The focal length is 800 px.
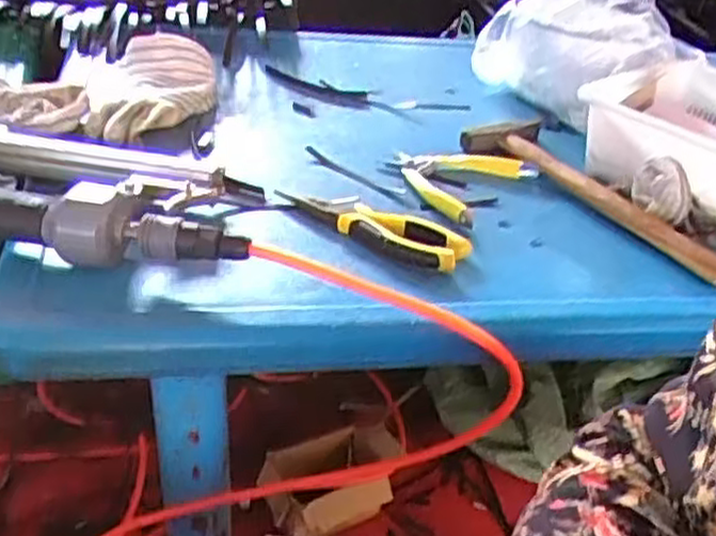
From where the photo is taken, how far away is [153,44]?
2.797ft

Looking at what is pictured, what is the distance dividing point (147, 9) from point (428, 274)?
618 millimetres

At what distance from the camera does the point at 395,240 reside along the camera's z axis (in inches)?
24.26

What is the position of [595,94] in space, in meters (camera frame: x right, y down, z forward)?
(0.221, -0.162, 0.750)

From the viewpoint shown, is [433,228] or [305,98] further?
[305,98]

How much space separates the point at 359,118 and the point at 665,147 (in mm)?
313

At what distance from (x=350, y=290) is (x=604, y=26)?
0.470 metres

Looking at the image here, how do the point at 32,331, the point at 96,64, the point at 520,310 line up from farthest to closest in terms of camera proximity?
1. the point at 96,64
2. the point at 520,310
3. the point at 32,331

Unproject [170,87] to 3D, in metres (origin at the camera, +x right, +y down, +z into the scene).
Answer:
(-0.195, -0.187, 0.838)

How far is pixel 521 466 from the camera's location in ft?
3.614

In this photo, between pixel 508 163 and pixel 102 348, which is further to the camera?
pixel 508 163

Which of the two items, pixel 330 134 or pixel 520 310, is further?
pixel 330 134

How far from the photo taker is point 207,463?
26.10 inches

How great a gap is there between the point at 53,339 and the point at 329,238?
0.734ft

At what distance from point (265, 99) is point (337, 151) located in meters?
0.147

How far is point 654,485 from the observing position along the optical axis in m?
0.310

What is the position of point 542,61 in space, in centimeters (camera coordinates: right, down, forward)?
(19.6, -22.0, 85.7)

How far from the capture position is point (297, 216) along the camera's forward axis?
25.95 inches

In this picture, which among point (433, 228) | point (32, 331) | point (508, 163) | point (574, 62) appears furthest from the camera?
point (574, 62)

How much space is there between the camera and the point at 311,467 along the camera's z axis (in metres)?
1.033

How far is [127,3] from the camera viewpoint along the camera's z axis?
1.014 m

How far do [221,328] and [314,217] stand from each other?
6.39 inches

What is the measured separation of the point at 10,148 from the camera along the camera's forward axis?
647 millimetres
